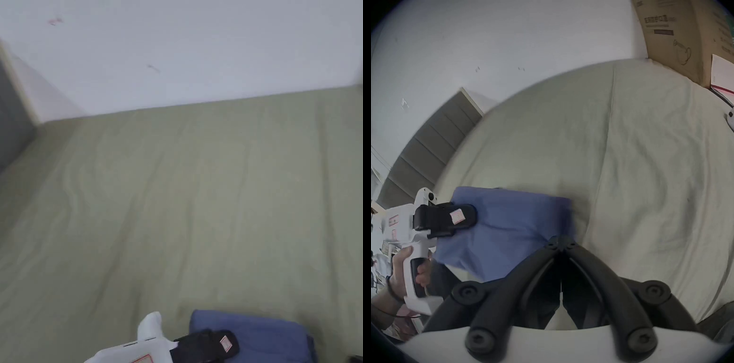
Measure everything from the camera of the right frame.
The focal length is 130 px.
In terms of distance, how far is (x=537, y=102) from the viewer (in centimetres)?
51.5

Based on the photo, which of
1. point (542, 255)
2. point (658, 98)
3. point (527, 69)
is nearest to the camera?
point (542, 255)

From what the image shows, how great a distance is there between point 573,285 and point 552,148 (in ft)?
0.824

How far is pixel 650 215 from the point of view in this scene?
13.2 cm

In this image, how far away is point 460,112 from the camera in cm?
87.9

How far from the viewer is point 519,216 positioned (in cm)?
16.5

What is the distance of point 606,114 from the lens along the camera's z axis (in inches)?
10.56

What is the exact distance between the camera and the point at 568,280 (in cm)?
7.9

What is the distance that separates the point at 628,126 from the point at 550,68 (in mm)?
902

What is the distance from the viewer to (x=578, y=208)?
0.183 m

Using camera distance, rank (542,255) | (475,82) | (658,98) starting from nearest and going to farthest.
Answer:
1. (542,255)
2. (658,98)
3. (475,82)

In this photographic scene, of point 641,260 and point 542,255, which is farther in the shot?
point 641,260

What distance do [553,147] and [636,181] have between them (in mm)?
182

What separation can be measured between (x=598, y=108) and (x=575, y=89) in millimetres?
222

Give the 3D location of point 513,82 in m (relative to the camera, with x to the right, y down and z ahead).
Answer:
(-0.325, -0.793, 0.863)

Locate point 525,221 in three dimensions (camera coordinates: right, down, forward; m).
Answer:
(-0.034, 0.050, 0.162)

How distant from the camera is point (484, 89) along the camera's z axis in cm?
91.2

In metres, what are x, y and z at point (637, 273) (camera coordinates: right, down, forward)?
(0.092, 0.102, 0.104)

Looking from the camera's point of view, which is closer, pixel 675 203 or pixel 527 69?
pixel 675 203

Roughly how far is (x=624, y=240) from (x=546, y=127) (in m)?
0.317

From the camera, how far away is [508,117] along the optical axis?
0.565m

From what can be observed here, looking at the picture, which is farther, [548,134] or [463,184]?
[463,184]

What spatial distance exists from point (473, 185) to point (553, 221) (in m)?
0.314
